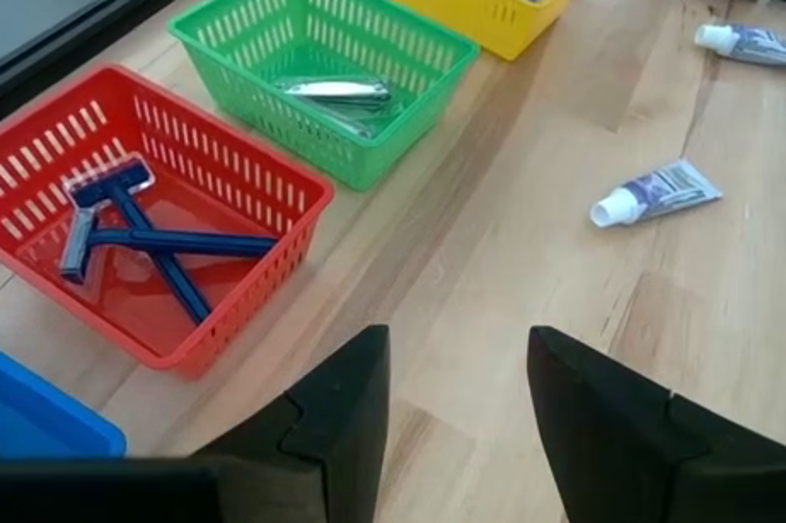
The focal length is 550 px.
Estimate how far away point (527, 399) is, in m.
0.273
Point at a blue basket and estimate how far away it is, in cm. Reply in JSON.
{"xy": [23, 421], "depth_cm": 23.9}
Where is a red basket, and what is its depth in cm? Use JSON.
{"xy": [231, 188], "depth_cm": 29.9}
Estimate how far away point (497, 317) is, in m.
0.297
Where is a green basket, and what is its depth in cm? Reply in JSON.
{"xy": [295, 24], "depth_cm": 39.1}
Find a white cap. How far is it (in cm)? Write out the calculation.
Location: (618, 210)
Edges: (597, 225), (634, 198)
Apparent span = sqrt((634 - 597)^2 + (225 - 198)^2) = 46 px
Physical span: about 2.6 cm
Distance from the camera = focal length * physical span / apparent span = 550 * 2.6 / 46 = 31.1 cm
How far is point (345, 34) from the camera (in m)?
0.382
